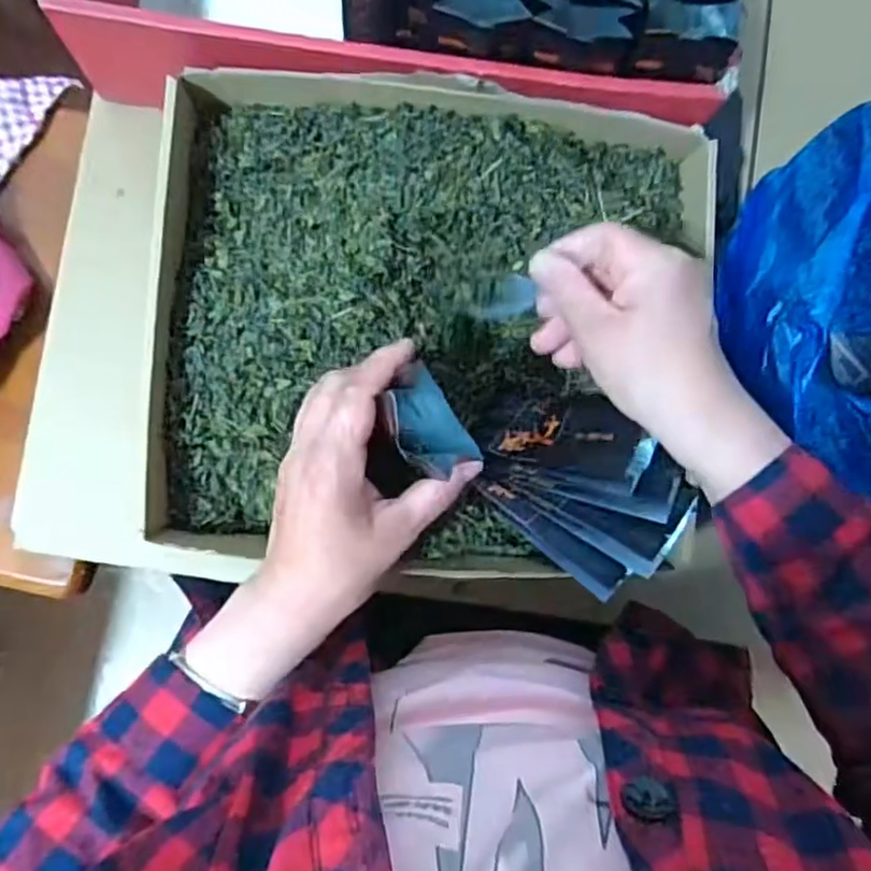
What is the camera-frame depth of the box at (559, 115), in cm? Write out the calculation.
Edges: (152, 257), (711, 257)
True span across the view: about 34.2 cm
Span in pixels = 711 - 152 = 559 px
Focal length: about 710 px
Distance from the camera = focal length * true span / span in pixels = 710 * 34.2 / 559 = 43.4 cm
